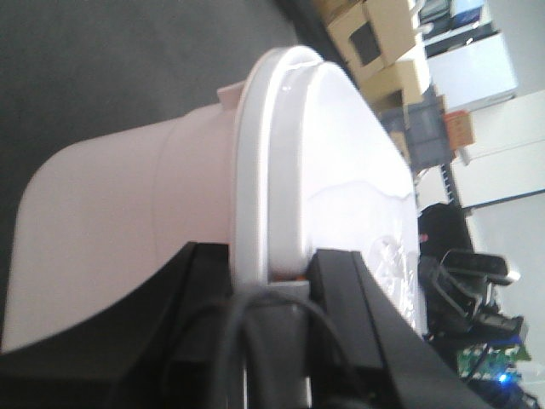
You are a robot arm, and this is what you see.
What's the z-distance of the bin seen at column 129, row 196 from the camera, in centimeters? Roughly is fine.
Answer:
Roughly 18 centimeters.
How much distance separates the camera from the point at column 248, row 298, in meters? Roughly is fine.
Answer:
Roughly 0.10 meters.
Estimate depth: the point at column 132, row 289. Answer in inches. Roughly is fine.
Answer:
7 inches.
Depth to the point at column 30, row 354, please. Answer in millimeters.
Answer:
About 66 millimeters.
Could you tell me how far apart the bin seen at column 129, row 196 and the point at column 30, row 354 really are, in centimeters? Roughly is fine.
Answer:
12 centimeters or so.
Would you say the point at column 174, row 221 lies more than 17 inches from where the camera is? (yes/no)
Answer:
No.
